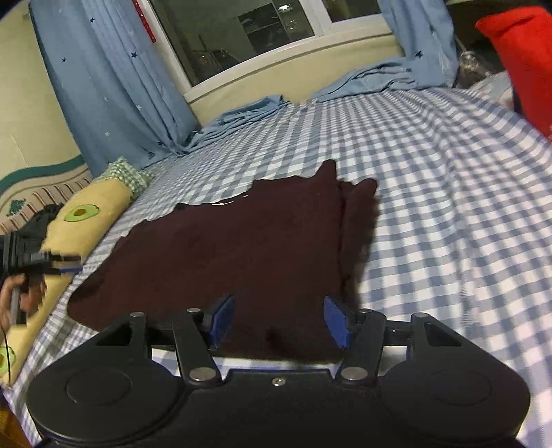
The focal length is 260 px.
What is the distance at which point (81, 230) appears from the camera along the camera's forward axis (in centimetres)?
69.9

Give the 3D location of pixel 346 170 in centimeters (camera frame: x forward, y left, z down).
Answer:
(43.5, -11.8, -12.0)

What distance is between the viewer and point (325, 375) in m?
0.055

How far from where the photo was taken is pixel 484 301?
0.552 feet

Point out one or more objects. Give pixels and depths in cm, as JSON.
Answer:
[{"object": "yellow avocado-print pillow", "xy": [86, 220], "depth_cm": 72.8}]

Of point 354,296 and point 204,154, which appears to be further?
point 204,154

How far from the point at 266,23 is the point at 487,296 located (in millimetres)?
1470

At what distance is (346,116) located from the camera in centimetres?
68.3

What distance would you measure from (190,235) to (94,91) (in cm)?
152.5

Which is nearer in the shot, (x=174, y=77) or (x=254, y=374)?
(x=254, y=374)

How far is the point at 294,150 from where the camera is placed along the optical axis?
2.016 ft

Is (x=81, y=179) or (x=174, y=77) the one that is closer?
(x=174, y=77)

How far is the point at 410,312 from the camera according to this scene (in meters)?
0.198

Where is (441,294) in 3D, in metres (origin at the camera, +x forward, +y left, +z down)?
(0.196, -0.145, 0.051)

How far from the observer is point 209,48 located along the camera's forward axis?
3.683ft

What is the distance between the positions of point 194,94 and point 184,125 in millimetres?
210

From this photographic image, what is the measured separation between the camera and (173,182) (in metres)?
0.875

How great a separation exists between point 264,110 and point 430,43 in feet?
2.748
